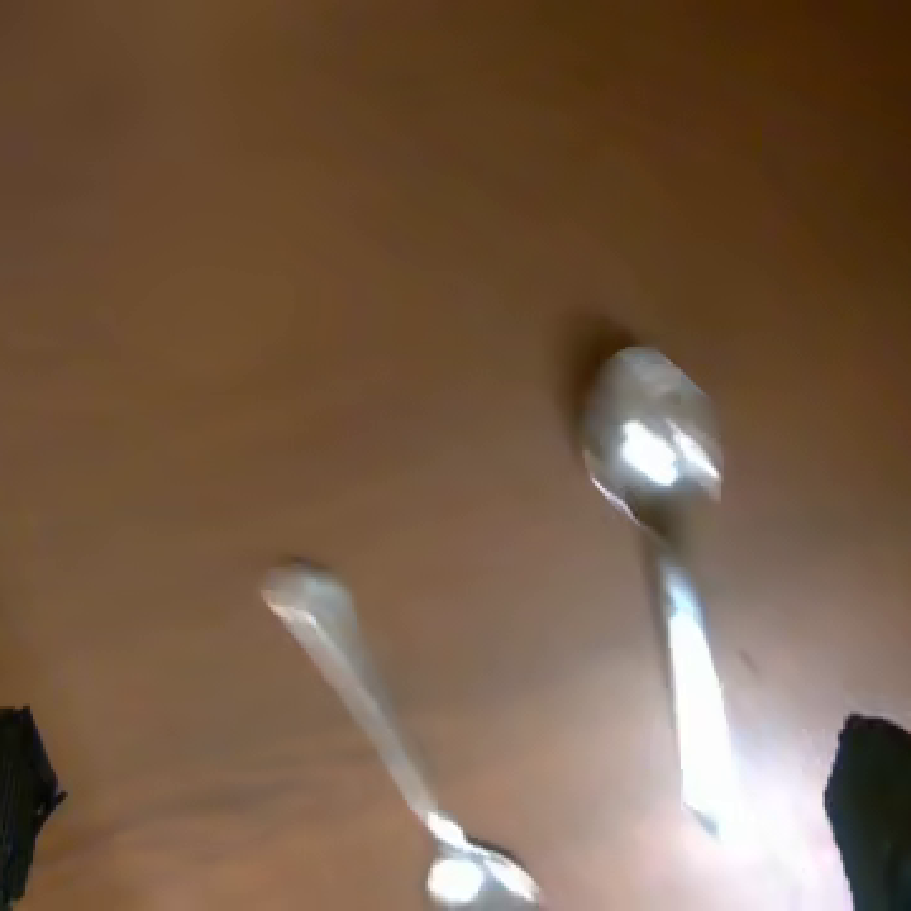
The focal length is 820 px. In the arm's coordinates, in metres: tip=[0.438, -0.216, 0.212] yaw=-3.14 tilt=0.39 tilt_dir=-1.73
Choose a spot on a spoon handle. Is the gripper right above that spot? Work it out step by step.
Spoon handle: at (694, 679)
Going straight down, the gripper lands at: (395, 522)
Error right in the image ~ 0.117 m
Error up in the image ~ -0.062 m
Image right, in the arm's axes = (cos(yaw), sin(yaw)) = (cos(-3.14), sin(-3.14)) = (-1.000, -0.002)
Image up, in the arm's axes = (-sin(yaw), cos(yaw)) = (0.002, -1.000)
Move = error right * image right + error up * image up = 0.117 * (-1.000, -0.002) + (-0.062) * (0.002, -1.000) = (-0.117, 0.062) m
New position = tip + move = (0.438, -0.216) + (-0.117, 0.062) = (0.321, -0.154) m
Distance to move = sqrt((-0.117)**2 + 0.062**2) = 0.132 m
Lined up (within 0.02 m)? 0.132 >= 0.02, so no
